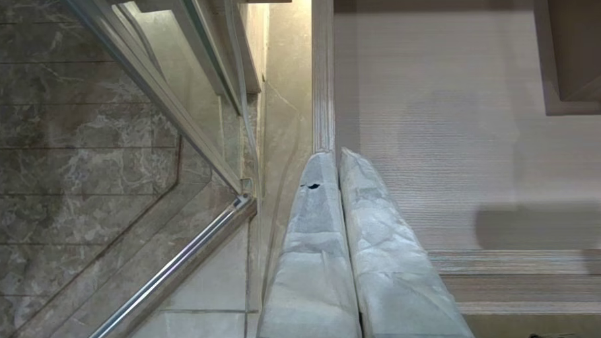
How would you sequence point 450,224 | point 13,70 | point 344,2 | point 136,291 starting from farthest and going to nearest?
point 13,70 > point 136,291 > point 344,2 > point 450,224

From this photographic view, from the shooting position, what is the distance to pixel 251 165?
2.205 feet

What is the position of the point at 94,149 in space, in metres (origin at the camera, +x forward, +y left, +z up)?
(0.697, 0.337, 0.032)

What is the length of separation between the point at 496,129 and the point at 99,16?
388 millimetres

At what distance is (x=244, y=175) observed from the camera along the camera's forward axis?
0.66 m

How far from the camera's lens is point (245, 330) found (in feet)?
2.10

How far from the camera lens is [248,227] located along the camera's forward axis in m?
0.68

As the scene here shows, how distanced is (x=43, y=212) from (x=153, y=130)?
0.21 metres

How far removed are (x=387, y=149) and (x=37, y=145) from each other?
582 millimetres

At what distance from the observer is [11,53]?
74.8 centimetres

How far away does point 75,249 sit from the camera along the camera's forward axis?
653 mm

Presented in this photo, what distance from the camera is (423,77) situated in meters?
0.47

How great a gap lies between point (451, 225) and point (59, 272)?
1.882 feet

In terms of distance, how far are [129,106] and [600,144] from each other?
663 millimetres

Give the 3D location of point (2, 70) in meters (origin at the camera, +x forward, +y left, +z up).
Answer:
(0.739, 0.516, 0.171)

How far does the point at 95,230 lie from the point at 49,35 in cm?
36.5

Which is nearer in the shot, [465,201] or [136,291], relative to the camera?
[465,201]

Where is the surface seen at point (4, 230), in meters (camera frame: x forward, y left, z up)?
(0.664, 0.465, -0.097)

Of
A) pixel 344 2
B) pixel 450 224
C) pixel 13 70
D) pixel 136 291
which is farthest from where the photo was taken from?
pixel 13 70

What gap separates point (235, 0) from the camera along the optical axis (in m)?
0.48

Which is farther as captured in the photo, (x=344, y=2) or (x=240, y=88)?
(x=240, y=88)

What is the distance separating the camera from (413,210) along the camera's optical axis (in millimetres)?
434
